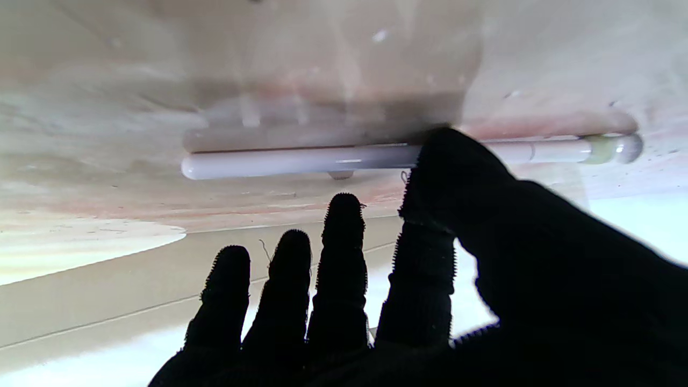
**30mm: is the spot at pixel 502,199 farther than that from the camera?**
Yes.

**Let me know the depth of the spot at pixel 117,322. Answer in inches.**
Close to 11.5in.

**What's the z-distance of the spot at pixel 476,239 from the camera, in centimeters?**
6.2cm or so.

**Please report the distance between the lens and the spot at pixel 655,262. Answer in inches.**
Around 1.8in.

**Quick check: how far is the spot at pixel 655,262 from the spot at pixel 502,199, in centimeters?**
Roughly 2.4cm in a straight line.

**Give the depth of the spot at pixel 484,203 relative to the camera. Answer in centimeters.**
Its depth is about 6.3cm.

